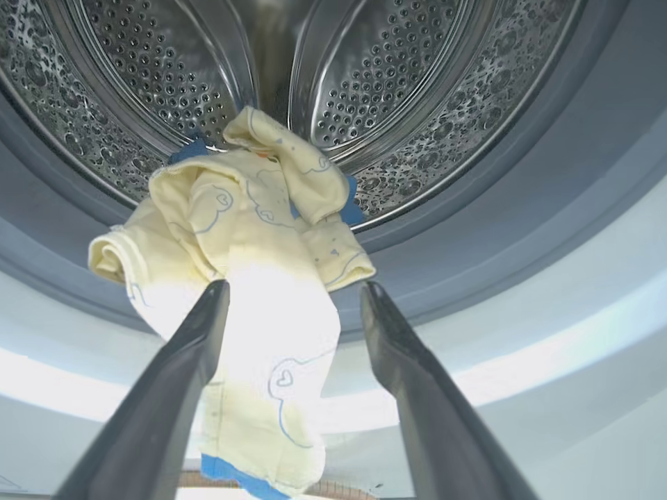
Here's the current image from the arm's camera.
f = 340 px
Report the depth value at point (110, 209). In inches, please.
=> About 7.5 inches.
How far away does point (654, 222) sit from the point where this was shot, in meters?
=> About 0.159 meters.
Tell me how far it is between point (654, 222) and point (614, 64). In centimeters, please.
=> About 7.1 centimeters.
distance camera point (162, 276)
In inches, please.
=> About 6.4 inches.
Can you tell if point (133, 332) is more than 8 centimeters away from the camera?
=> Yes.
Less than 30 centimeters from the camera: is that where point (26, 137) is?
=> Yes.
